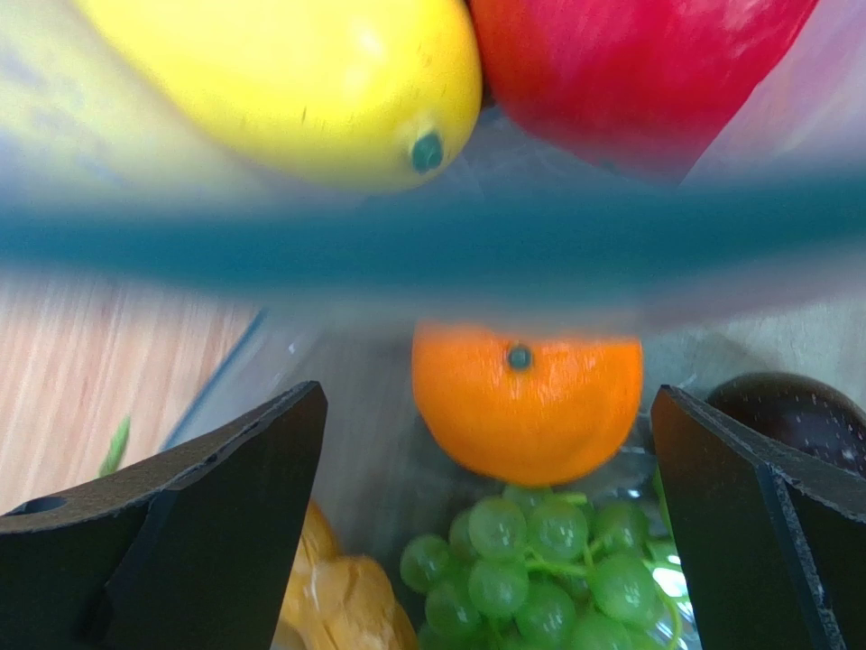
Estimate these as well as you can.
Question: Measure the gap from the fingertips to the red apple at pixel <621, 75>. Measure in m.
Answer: The gap from the gripper tips to the red apple at pixel <621, 75> is around 0.083 metres.

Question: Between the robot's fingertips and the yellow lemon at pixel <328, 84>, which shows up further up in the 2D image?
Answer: In the 2D image, the yellow lemon at pixel <328, 84> appears further up.

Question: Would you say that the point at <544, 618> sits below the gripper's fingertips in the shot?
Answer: Yes.

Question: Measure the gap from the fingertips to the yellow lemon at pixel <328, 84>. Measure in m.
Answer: The gap from the gripper tips to the yellow lemon at pixel <328, 84> is around 0.083 metres.

